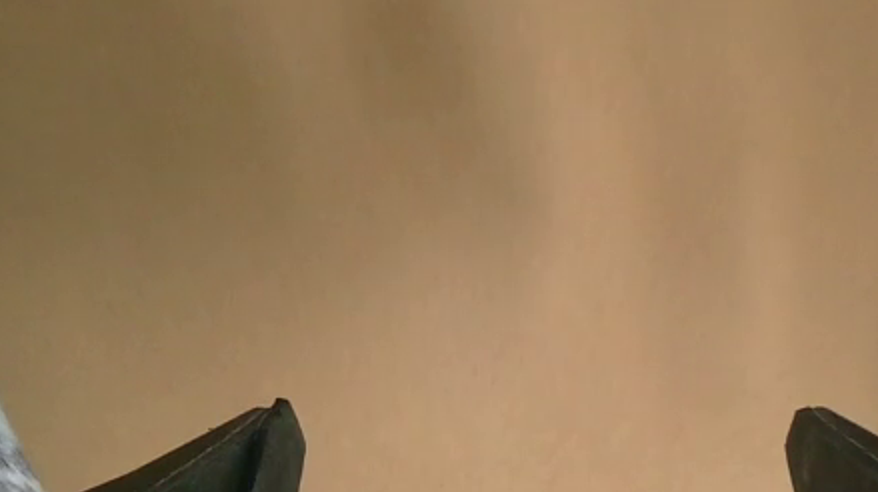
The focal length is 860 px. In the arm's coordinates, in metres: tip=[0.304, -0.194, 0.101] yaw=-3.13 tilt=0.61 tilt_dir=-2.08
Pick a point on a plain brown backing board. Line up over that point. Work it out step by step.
Plain brown backing board: pixel (573, 141)
Going straight down, the gripper lands at: (438, 273)
Offset right in the picture ~ 0.036 m
Offset up in the picture ~ 0.033 m
Picture right, in the arm's axes = (cos(yaw), sin(yaw)) = (cos(-3.13), sin(-3.13)) = (-1.000, -0.012)
Picture up, in the arm's axes = (-sin(yaw), cos(yaw)) = (0.012, -1.000)
Move = offset right * picture right + offset up * picture up = 0.036 * (-1.000, -0.012) + 0.033 * (0.012, -1.000) = (-0.036, -0.033) m
Goal = tip + move = (0.304, -0.194) + (-0.036, -0.033) = (0.268, -0.227) m
Distance to move = sqrt((-0.036)**2 + (-0.033)**2) = 0.049 m
Already lined up (within 0.02 m)? 0.049 >= 0.02, so no
